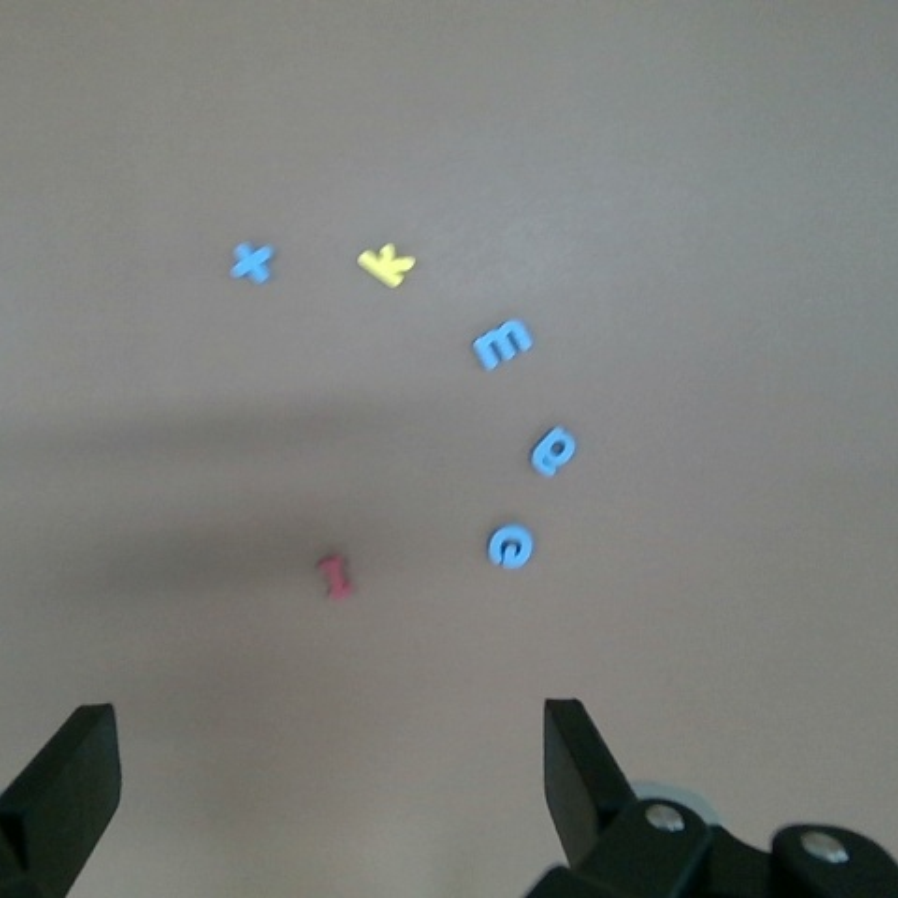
Teleop check: in the wrist view, should I jog up or down to line up with the blue letter located at (496, 347), and how far? Round it. Tell me briefly. 9 cm up.
Which way should the end effector shift to line up with the blue letter located at (496, 347), left or right? Tell me briefly. Looks like right.
remaining fingertip advance to the blue letter located at (496, 347)? Round it. Tell me briefly. 37 cm from the fingertips.
